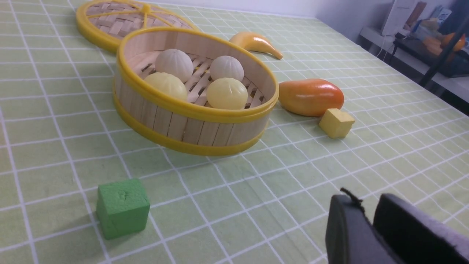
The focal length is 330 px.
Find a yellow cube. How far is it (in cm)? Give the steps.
Pixel: (336, 123)
Endpoints: (323, 116), (348, 131)
Apparent span = sqrt((348 - 323)^2 + (131 - 116)^2) = 29 px
Real span ≈ 4.7 cm
Depth = focal length * real span / apparent span = 330 * 4.7 / 29 = 53.5 cm
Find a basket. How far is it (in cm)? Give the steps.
Pixel: (198, 129)
Endpoints: (117, 65), (267, 120)
Apparent span = sqrt((267 - 117)^2 + (120 - 65)^2) = 160 px
Real span ≈ 19.7 cm
Depth = focal length * real span / apparent span = 330 * 19.7 / 160 = 40.6 cm
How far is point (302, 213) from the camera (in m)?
0.378
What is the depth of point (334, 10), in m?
1.152
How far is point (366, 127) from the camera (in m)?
0.601
